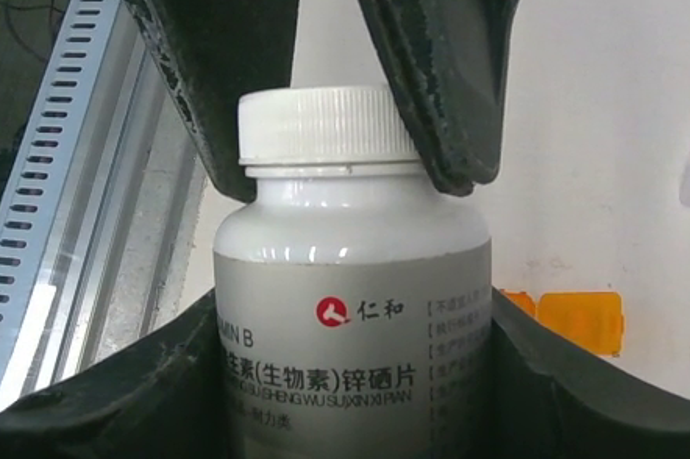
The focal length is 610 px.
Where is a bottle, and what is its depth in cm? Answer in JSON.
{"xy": [355, 272], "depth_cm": 8.9}
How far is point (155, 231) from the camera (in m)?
0.353
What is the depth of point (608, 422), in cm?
6.3
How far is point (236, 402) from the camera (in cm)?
10.0
